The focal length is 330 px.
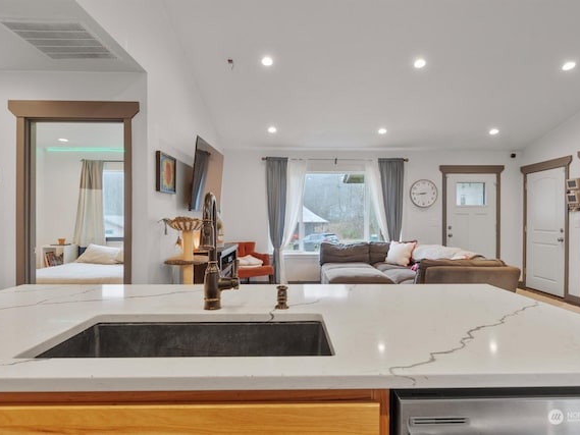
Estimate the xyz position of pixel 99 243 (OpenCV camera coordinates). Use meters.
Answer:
(-2.94, 0.41, 5.16)

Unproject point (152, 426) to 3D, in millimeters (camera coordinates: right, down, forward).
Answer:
(-270, 410, 653)

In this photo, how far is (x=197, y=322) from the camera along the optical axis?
1043 mm

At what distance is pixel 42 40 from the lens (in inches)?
84.6

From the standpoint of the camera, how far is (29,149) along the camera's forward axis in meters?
2.61

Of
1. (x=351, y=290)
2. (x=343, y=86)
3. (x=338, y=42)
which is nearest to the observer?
(x=351, y=290)

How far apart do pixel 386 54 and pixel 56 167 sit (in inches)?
200

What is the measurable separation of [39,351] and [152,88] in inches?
93.2

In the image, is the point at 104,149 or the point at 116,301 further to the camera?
the point at 104,149

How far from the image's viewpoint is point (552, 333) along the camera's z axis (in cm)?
84

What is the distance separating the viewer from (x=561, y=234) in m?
4.68

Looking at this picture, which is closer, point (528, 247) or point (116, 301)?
point (116, 301)

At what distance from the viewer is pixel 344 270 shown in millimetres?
4266

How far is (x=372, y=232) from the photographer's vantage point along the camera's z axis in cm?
569

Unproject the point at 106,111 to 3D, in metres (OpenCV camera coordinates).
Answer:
(-1.41, -0.82, 2.57)

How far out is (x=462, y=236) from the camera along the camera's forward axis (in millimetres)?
5455

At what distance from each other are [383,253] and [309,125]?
229 centimetres

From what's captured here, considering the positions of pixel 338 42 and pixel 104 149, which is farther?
pixel 104 149

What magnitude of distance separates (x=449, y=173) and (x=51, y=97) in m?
5.38

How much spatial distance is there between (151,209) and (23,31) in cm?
134

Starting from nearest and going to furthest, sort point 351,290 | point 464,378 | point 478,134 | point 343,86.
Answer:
point 464,378, point 351,290, point 343,86, point 478,134

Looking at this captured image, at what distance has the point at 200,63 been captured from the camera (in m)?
3.56

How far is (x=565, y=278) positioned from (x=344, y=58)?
4.32 meters
